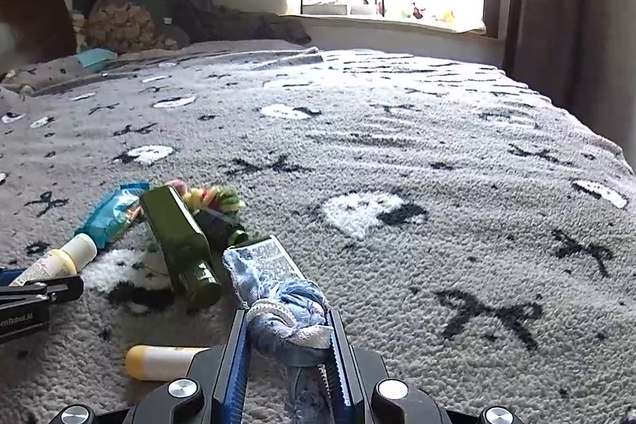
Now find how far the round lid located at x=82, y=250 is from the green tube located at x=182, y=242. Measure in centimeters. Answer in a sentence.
From the green tube located at x=182, y=242 to the round lid located at x=82, y=250 it is 10.3 cm.
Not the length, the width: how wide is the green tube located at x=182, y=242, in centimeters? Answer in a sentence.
The width of the green tube located at x=182, y=242 is 3.1 cm.
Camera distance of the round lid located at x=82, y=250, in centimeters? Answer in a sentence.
The camera is separated from the round lid located at x=82, y=250 by 25.9 cm.
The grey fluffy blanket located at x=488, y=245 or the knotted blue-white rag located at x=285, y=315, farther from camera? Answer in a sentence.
From the camera's viewpoint, the farther of the grey fluffy blanket located at x=488, y=245 and the knotted blue-white rag located at x=285, y=315 is the grey fluffy blanket.
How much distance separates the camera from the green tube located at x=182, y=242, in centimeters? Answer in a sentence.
Seen from the camera, the green tube located at x=182, y=242 lies at a depth of 22.8 cm.
